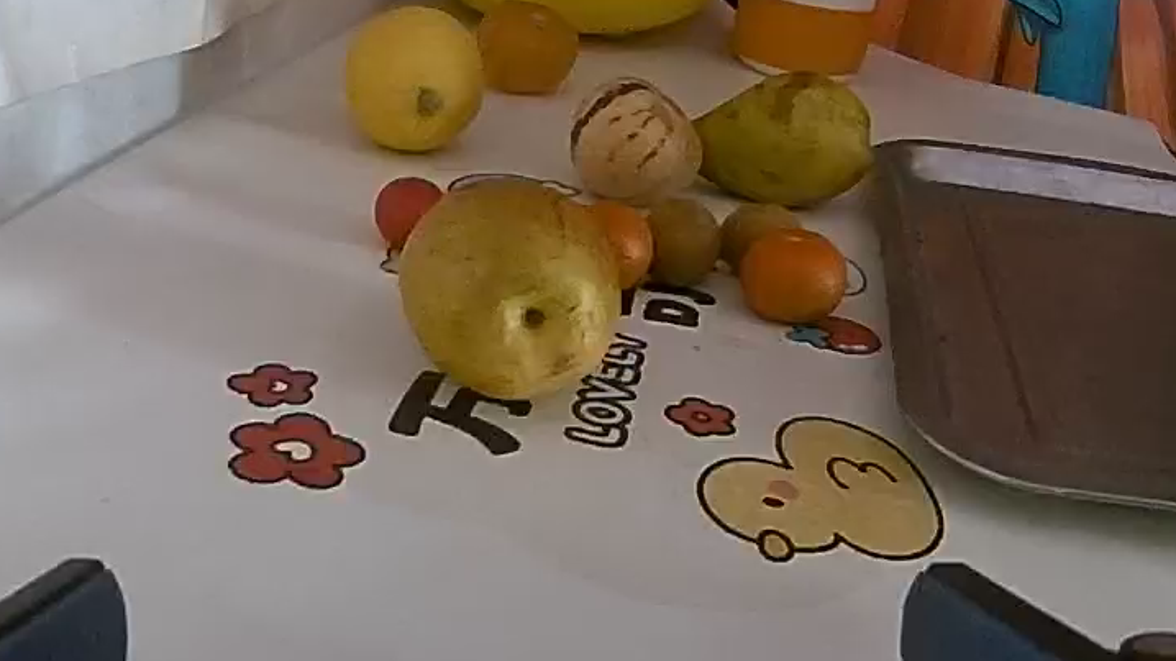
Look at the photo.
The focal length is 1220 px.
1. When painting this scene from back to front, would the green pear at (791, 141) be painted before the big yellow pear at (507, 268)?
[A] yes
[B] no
A
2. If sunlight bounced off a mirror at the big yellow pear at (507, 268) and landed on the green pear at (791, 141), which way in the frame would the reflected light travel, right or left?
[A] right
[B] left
A
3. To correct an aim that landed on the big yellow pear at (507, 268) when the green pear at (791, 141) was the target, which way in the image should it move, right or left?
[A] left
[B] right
B
